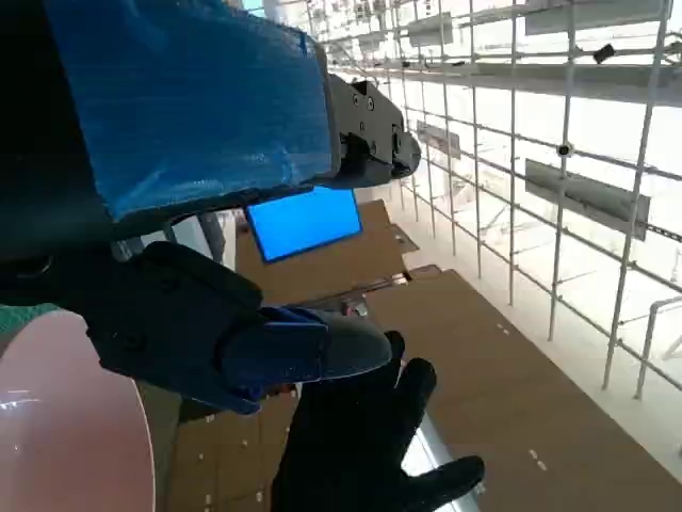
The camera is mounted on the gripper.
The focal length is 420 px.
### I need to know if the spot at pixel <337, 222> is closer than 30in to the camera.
No.

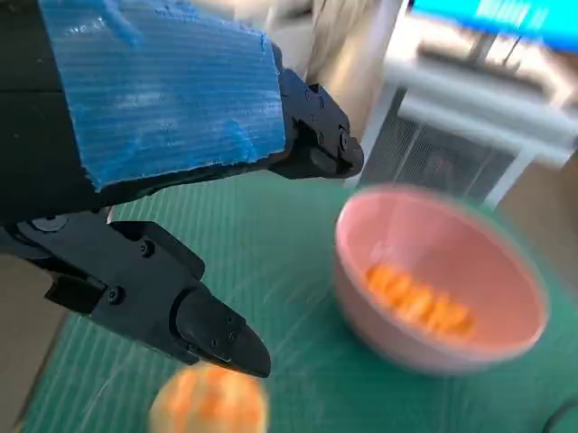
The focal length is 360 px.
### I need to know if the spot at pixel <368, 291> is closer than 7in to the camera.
No.

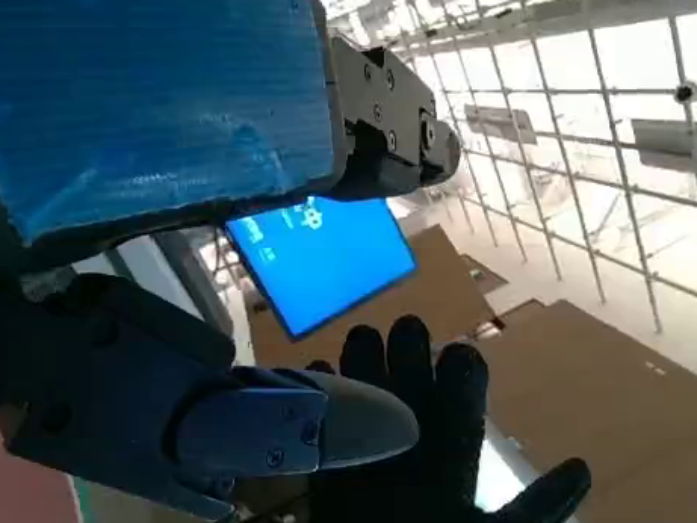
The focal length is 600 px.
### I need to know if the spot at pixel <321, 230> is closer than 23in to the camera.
No.

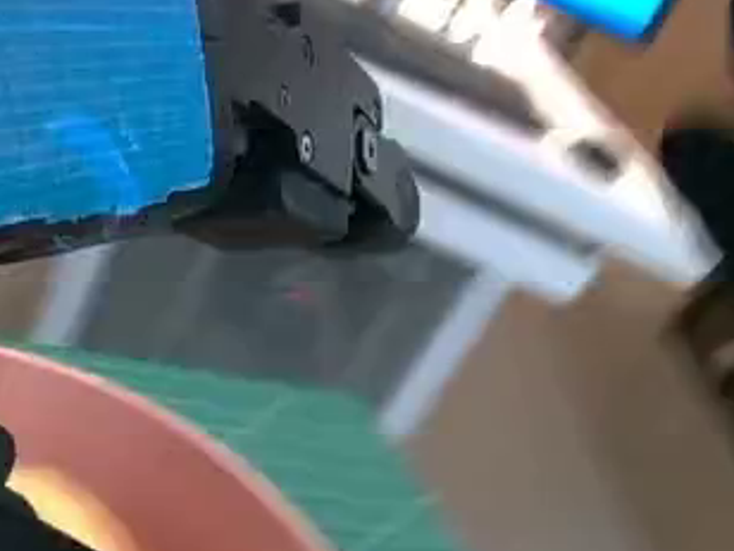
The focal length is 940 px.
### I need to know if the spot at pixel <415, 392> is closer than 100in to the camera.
Yes.

